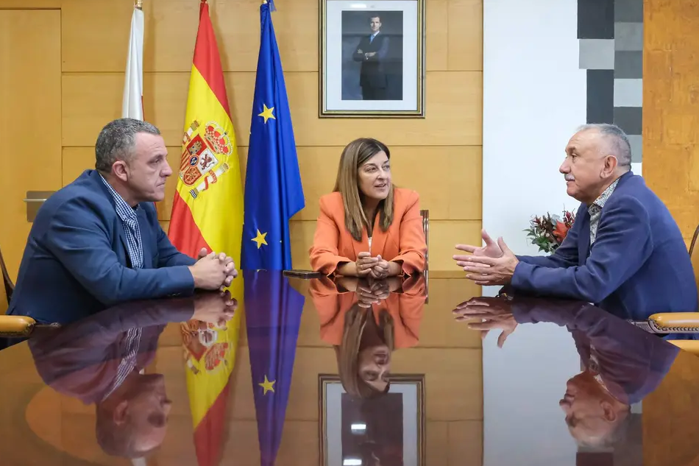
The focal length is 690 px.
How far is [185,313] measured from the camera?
1674 millimetres

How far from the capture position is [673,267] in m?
2.20

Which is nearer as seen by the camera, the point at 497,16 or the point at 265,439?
the point at 265,439

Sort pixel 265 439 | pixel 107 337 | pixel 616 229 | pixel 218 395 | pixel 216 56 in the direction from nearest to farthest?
pixel 265 439
pixel 218 395
pixel 107 337
pixel 616 229
pixel 216 56

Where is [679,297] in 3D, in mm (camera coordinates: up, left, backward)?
(-208, -1061, -2201)

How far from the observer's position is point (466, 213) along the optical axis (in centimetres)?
452

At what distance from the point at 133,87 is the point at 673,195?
137 inches

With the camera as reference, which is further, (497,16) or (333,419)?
(497,16)

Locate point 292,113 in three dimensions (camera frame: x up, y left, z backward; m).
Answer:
(0.77, 0.37, -4.50)

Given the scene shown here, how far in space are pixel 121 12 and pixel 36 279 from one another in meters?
2.88

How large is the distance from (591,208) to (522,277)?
55 cm

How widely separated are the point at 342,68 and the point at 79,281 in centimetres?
280

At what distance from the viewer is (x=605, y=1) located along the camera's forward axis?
14.4 ft

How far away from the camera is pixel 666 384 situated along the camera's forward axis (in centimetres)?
91

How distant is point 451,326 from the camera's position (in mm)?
1458

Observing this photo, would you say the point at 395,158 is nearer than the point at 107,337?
No

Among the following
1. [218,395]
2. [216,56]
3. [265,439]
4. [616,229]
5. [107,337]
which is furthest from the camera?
[216,56]

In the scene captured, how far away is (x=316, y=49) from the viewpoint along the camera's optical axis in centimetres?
448

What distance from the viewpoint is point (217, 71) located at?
4.35 m

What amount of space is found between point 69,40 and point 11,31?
0.41 m

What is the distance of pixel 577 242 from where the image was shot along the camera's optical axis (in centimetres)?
259

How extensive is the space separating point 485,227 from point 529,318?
2985mm

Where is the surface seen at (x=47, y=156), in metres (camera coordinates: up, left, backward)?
(0.50, 1.99, -4.63)
